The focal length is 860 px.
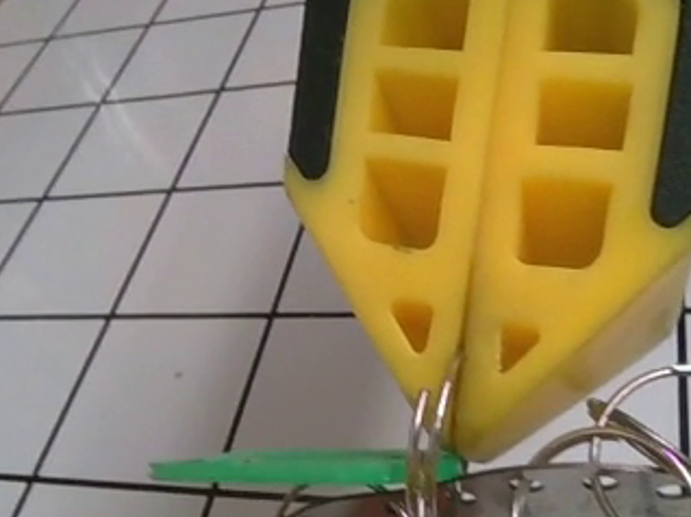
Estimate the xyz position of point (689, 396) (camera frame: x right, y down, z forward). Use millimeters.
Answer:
(141, 56, 345)

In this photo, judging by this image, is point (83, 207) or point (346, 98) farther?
point (83, 207)

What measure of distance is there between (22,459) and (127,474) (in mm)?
64

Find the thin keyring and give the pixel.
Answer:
(429, 444)

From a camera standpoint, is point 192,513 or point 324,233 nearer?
point 324,233

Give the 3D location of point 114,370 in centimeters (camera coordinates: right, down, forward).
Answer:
(-12.1, 5.9, 45.4)

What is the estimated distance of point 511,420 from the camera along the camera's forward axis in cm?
10.3

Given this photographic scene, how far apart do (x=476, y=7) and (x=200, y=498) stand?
323mm

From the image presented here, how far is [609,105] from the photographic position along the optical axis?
0.101 m

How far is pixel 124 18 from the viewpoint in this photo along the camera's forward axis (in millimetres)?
725

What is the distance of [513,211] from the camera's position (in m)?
0.100

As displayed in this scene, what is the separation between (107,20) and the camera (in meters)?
0.731

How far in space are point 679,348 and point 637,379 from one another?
1.44 inches

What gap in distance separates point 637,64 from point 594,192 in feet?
0.050

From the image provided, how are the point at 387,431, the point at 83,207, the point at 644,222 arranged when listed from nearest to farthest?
the point at 644,222 < the point at 387,431 < the point at 83,207

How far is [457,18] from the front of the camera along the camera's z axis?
111 millimetres

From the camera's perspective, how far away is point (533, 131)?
10.0 cm

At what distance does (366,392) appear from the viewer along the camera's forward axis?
0.396 meters
